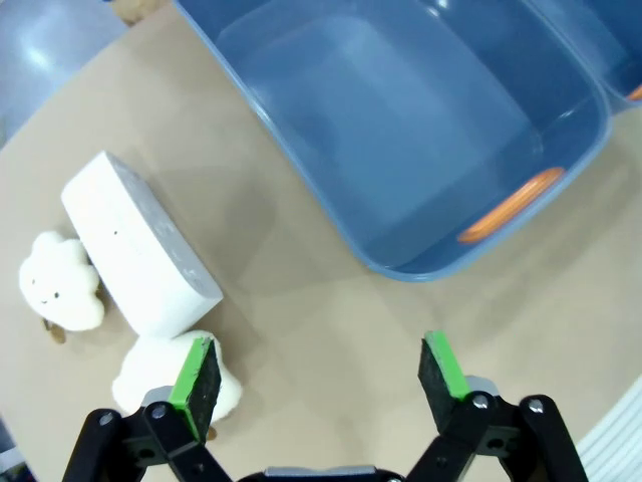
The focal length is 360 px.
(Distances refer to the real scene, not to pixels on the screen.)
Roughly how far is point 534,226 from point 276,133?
8.64 inches

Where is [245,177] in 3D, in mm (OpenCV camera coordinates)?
(-59, -54, 279)

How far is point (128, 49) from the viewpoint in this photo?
30.2 centimetres

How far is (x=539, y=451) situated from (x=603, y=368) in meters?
0.275

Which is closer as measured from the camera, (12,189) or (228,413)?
(228,413)

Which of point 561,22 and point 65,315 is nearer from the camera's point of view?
point 65,315

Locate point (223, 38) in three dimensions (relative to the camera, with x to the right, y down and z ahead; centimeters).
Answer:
(-8.7, -18.6, 28.1)

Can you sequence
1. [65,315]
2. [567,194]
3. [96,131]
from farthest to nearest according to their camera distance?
[96,131] → [567,194] → [65,315]

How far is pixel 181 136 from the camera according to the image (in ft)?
0.938

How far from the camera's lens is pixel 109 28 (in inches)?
47.90

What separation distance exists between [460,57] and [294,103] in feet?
0.507

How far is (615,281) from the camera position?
25.5cm

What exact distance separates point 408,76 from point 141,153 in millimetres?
239

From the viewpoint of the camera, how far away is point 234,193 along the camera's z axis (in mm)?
278

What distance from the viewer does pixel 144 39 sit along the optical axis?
30.2 centimetres

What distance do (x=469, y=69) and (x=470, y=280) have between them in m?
0.182

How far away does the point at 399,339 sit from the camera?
261mm

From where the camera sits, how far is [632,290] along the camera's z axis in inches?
9.96

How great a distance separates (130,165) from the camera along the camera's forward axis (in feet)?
0.938

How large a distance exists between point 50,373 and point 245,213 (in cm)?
25.2

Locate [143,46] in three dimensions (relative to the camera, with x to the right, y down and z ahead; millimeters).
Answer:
(-180, -203, 301)

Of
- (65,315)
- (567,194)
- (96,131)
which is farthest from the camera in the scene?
(96,131)

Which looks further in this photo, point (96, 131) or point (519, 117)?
point (96, 131)
